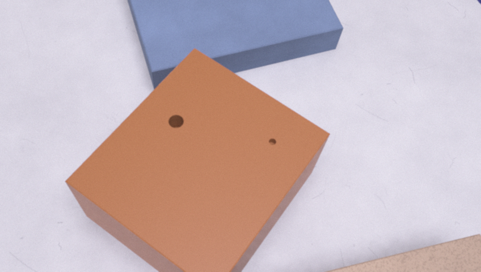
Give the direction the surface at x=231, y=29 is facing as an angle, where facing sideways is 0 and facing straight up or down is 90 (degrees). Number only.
90
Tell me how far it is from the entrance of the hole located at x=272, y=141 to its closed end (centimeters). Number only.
0.5
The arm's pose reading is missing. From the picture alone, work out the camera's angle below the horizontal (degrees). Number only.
62
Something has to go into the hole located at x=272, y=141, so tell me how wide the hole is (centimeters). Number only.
0.4
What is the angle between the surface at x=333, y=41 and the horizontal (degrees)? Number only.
90
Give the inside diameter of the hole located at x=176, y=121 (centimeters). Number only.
0.9
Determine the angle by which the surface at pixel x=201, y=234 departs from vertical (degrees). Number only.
90
